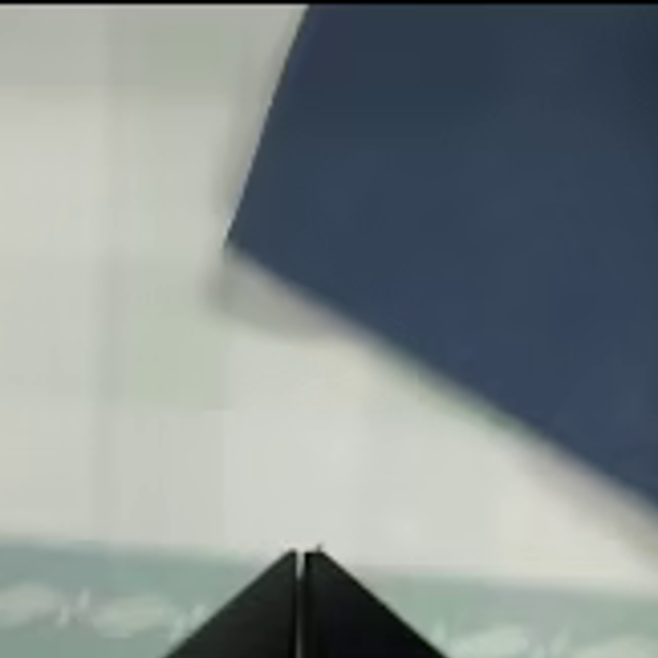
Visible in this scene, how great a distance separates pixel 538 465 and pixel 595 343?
0.038 m

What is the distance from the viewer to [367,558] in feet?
0.898

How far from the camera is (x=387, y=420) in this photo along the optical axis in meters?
0.270

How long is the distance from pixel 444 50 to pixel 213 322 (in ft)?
0.323

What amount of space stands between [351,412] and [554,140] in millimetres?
94

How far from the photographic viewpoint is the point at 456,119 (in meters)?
0.261

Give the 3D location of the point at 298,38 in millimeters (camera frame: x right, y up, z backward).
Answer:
(-8, 79, -261)

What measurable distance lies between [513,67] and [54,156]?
0.425 ft

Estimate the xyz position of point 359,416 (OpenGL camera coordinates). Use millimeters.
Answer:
(9, -26, -271)

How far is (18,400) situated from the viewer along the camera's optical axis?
0.275 m

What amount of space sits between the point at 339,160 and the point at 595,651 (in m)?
0.161

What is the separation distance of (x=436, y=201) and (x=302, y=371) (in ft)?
0.201

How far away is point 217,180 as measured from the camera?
0.874 feet

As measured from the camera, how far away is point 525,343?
265mm

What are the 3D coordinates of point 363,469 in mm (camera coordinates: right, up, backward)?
(10, -41, -272)

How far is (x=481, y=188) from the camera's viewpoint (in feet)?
0.859

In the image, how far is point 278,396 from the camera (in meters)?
0.272

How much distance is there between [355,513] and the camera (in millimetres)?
273
